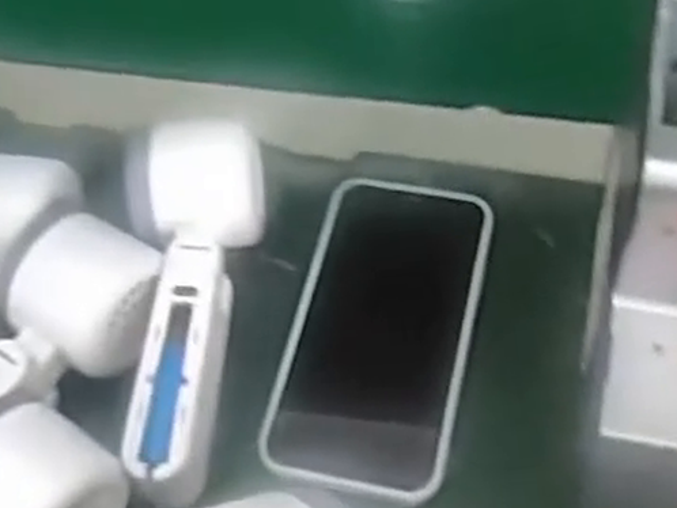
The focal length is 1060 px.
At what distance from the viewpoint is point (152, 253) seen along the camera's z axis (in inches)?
17.34

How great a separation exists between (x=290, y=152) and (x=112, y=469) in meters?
0.183

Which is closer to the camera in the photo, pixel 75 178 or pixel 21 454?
pixel 21 454

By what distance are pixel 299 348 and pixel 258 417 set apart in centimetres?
3.5

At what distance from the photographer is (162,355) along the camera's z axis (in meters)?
0.420

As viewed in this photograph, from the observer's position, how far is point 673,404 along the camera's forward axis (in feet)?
1.147

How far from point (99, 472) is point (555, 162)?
253mm

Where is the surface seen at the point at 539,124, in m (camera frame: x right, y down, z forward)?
(0.099, -0.064, 0.521)

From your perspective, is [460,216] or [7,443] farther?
[460,216]

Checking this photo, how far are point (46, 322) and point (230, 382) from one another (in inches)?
3.08

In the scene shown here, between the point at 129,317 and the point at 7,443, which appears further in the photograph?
the point at 129,317

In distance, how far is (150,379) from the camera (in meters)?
0.415

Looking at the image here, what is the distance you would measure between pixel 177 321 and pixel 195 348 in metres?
0.015

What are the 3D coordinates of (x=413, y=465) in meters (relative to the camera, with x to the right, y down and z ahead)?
(0.029, 0.082, 0.416)

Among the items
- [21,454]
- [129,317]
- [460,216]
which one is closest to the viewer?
[21,454]

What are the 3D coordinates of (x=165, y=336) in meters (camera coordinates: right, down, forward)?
(-0.068, 0.032, 0.422)

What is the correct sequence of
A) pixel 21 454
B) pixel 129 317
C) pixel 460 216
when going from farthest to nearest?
1. pixel 460 216
2. pixel 129 317
3. pixel 21 454

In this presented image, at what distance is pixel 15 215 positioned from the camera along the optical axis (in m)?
0.456

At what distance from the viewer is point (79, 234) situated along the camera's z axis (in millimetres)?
440

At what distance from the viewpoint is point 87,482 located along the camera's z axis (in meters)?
0.387

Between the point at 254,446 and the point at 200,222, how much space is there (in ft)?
0.322

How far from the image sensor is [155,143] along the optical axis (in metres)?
0.451

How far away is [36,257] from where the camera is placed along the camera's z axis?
0.436 metres
